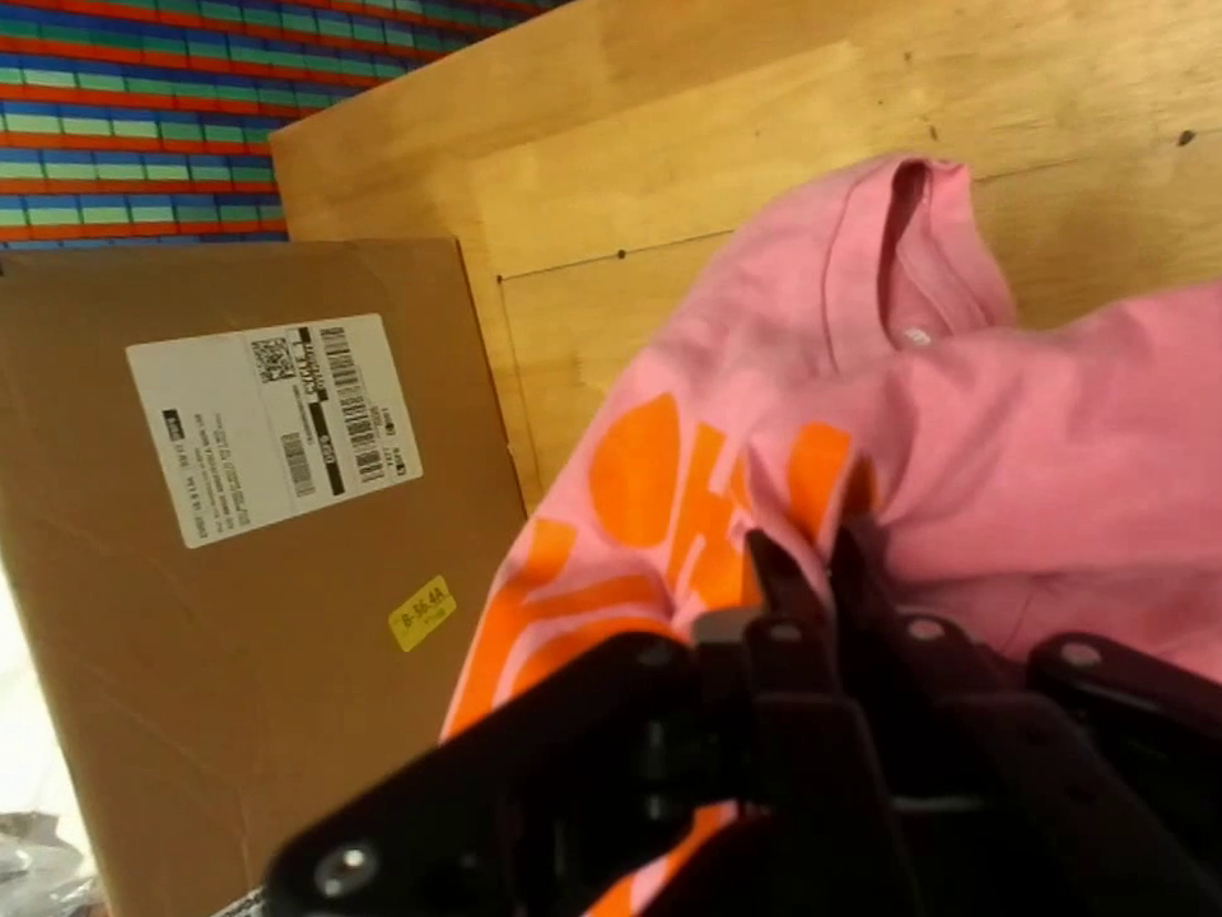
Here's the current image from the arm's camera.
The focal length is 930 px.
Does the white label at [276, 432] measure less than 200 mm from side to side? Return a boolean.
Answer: true
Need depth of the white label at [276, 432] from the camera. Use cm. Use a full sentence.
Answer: From where the picture was taken, the white label at [276, 432] is about 49.7 cm away.
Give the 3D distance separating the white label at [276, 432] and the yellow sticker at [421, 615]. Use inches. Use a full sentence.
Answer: The white label at [276, 432] and the yellow sticker at [421, 615] sit about 5.5 in from each other.
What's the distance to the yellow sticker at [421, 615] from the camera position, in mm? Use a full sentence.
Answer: The distance from the camera to the yellow sticker at [421, 615] is 560 mm.
